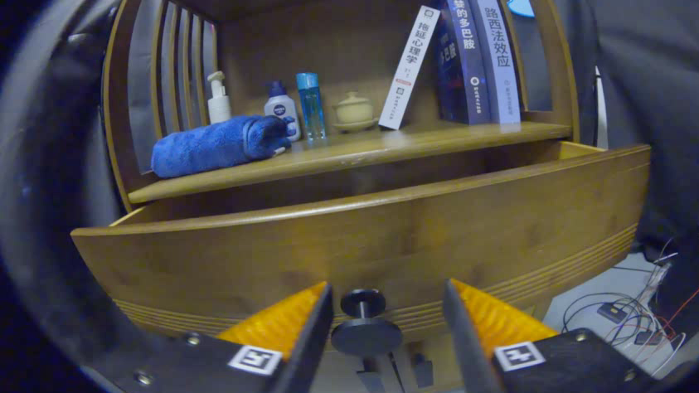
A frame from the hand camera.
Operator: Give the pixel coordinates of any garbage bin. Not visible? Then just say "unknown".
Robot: unknown
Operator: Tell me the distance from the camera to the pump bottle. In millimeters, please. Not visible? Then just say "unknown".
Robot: 446 mm.
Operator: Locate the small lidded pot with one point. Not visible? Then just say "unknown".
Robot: column 356, row 109
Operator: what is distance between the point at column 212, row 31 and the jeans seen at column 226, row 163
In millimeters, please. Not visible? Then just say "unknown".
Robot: unknown
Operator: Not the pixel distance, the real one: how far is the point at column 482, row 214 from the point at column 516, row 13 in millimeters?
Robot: 842 mm.
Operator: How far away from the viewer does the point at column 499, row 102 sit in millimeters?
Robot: 305 mm.
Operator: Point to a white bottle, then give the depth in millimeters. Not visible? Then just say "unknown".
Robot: column 283, row 109, 487 mm
